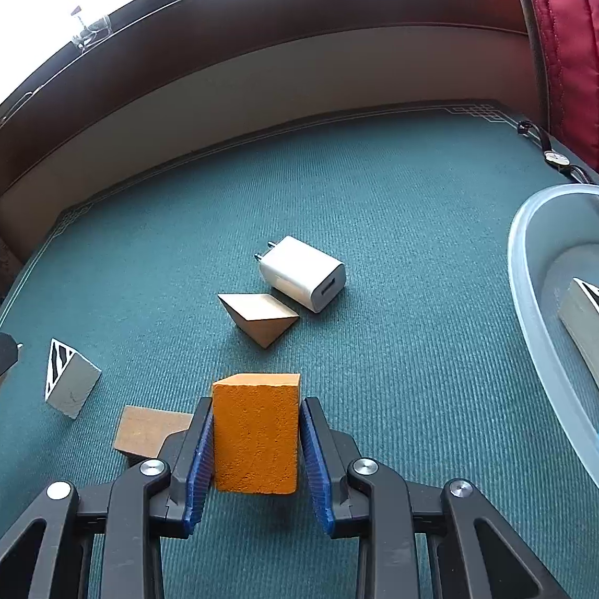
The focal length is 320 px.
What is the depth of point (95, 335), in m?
0.24
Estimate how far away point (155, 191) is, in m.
0.38
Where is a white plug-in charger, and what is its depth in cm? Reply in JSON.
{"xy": [293, 267], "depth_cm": 17.8}
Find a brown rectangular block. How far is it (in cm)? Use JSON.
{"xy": [142, 432], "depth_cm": 15.2}
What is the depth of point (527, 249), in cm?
12.5
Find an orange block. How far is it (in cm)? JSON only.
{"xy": [255, 408], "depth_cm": 10.3}
